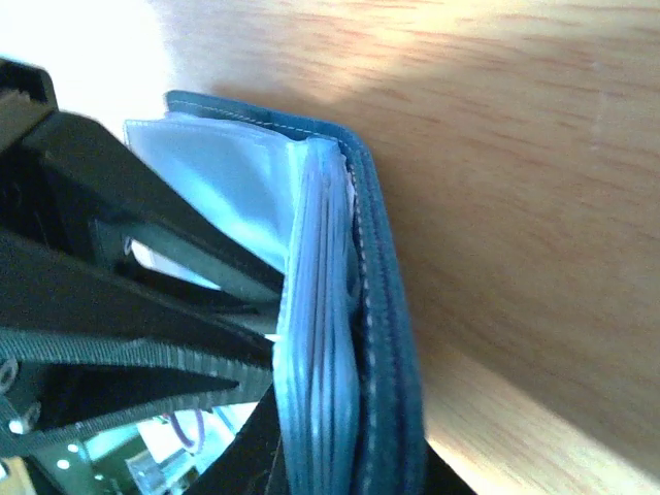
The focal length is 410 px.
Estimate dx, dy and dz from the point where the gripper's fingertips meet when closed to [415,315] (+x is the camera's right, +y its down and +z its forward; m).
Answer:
(0.021, -0.016, 0.005)

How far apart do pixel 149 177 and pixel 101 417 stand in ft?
0.19

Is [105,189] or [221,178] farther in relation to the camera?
[221,178]

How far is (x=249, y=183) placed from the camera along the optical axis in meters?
0.12

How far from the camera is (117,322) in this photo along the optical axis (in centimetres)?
7.6

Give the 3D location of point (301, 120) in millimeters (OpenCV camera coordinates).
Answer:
(-6, -31, 100)

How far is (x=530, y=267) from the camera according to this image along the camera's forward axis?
0.232 feet

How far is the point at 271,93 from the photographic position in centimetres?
10.9

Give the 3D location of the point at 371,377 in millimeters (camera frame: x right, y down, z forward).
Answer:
(7, 20, 61)

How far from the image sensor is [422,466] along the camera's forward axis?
0.175 feet

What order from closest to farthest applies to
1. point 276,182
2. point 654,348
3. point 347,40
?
point 654,348 < point 347,40 < point 276,182

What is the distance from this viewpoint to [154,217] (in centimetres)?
9.4

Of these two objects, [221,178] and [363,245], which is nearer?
[363,245]

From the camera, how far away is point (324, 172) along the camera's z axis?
8.9 cm

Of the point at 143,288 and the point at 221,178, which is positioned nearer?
the point at 143,288

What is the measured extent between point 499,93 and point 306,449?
61 mm

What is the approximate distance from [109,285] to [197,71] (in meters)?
0.09

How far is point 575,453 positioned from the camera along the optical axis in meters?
0.08

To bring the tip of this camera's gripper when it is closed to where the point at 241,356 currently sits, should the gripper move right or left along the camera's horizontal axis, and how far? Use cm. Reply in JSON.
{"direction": "left", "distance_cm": 1.9}

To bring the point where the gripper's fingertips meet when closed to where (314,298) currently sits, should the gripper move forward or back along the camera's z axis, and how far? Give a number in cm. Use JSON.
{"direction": "back", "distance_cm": 2.8}

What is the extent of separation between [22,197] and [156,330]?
0.05 metres

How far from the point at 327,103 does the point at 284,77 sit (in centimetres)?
1.7

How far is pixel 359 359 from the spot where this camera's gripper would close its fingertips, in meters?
0.03

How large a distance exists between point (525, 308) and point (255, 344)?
57 mm

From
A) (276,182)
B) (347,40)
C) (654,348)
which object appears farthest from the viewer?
(276,182)

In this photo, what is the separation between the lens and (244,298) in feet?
0.36

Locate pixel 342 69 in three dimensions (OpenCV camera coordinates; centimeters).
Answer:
(0.3, -3.7, 8.6)
